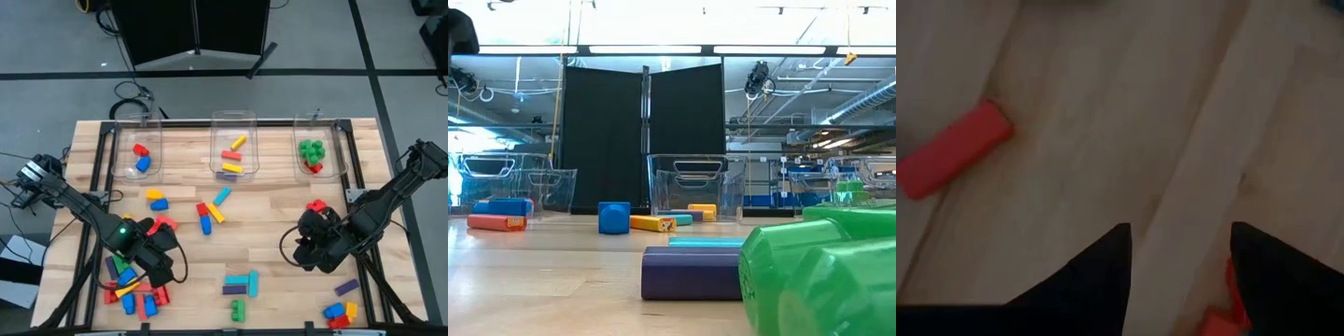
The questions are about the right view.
Measured along the approach axis, the fingertips are short of the red block at (950, 161) by 0.092 meters.
To line the gripper up with the red block at (950, 161), it needs to move 0.138 meters to the left.
